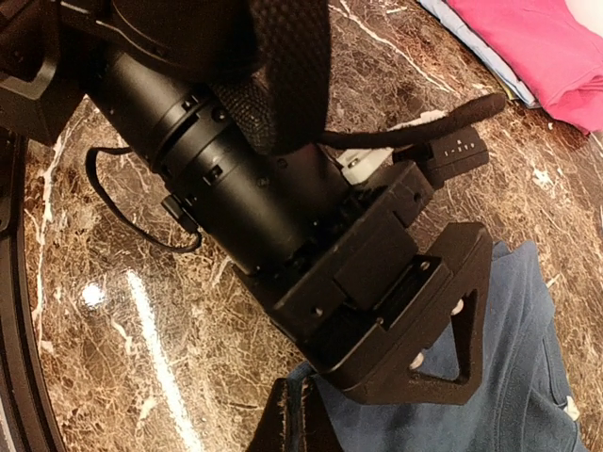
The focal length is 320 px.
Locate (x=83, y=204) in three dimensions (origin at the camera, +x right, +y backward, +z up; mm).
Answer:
(-171, -225, 18)

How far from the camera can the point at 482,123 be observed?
0.264m

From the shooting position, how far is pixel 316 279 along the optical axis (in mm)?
82

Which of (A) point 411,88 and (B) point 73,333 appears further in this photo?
(A) point 411,88

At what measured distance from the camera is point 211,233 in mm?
110

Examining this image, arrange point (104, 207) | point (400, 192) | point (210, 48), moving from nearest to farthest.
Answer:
point (210, 48) → point (400, 192) → point (104, 207)

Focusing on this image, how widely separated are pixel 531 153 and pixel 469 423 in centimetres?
25.2

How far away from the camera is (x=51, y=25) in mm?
62

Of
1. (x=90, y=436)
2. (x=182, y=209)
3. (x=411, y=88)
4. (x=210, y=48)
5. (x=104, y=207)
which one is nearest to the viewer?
(x=210, y=48)

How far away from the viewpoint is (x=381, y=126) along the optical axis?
0.839 ft

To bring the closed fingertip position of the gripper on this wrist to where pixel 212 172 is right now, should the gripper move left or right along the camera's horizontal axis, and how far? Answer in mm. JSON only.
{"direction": "left", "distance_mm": 25}

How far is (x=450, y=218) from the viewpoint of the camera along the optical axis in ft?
0.742

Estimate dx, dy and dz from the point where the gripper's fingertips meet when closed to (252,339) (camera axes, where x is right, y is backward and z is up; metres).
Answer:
(-0.026, -0.099, -0.019)

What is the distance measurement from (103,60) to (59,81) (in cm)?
1.7

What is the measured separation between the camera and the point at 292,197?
0.099 metres

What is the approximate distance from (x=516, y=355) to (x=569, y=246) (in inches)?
5.04

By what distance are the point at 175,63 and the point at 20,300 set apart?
9.85 inches

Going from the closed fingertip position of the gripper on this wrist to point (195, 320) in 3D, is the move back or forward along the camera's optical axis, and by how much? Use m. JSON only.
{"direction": "forward", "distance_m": 0.103}

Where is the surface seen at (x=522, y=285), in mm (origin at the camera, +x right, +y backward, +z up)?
(171, -196, -44)

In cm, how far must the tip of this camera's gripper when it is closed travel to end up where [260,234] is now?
5.1

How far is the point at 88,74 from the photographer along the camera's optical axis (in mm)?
94

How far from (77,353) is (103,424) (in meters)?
0.053

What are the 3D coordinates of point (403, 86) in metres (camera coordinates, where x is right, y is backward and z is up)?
(0.105, -0.276, 0.134)

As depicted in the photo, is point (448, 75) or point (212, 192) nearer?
point (212, 192)

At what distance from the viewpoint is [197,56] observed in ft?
0.222

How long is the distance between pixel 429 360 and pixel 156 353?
0.174 m

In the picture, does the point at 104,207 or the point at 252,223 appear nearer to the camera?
the point at 252,223
